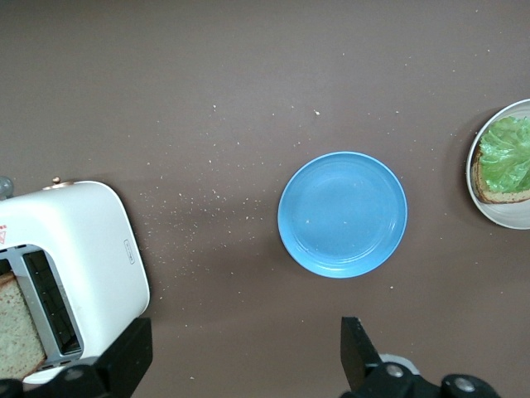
how far left right up down to get on the blue plate at pixel x=343, y=209
A. left by 0.129 meters, then down by 0.021 meters
B. left by 0.129 meters, then up by 0.021 meters
C. right by 0.129 meters, then up by 0.021 meters
D. right by 0.129 meters, then down by 0.021 meters
C

What up/down adjustment of the end effector, in its own frame, centers it on the bread slice at pixel x=22, y=354?
A. up by 0.120 meters
B. down by 0.120 meters
B

how far left-right is the bread slice at pixel x=22, y=354 relative to the hand
A. right by 0.258 meters
B. left by 0.258 meters
B

Along the direction of approach, how far does the bread slice at pixel x=22, y=354 lie ahead of the tips?
A. 0.416 meters
B. 0.270 meters
C. 0.643 meters
D. 0.175 meters
D

Which direction and how far sideways to align the fingertips with the toaster at pixel x=69, y=248?
A. right by 0.211 meters
B. left by 0.211 meters
B

